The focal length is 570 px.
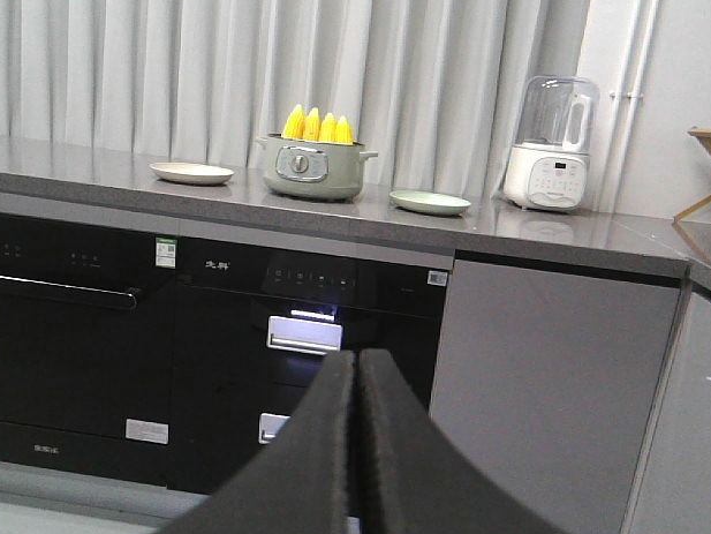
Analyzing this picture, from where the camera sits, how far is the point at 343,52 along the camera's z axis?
1.703 metres

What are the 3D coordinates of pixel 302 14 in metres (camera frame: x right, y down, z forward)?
(-0.157, -0.751, 1.703)

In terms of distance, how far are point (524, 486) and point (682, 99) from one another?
3.841 feet

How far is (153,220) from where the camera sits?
123.1 cm

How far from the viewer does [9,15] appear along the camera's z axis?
1799mm

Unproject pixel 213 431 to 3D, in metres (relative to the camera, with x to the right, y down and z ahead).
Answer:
(-0.329, 0.383, 1.362)

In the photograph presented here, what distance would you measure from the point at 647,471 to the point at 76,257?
1.320m

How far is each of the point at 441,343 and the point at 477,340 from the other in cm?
7.6

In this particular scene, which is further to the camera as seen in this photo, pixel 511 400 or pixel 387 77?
pixel 387 77

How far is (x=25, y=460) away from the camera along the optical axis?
56.10 inches

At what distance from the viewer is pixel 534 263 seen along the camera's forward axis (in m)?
1.182

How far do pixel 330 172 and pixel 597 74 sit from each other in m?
0.924

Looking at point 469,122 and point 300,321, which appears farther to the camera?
point 469,122

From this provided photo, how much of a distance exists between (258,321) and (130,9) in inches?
44.12

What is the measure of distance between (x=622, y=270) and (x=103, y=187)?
1.079 m

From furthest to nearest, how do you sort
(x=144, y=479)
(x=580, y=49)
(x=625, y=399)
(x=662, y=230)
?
(x=580, y=49), (x=662, y=230), (x=144, y=479), (x=625, y=399)

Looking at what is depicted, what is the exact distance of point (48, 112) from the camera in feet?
6.076

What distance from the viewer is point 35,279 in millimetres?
1284

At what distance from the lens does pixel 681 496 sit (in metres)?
1.118

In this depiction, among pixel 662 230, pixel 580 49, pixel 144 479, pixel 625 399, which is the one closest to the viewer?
pixel 625 399

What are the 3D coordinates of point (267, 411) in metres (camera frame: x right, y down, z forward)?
(-0.200, 0.330, 1.335)

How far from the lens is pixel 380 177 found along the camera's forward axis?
178.7cm

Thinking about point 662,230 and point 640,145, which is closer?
point 662,230
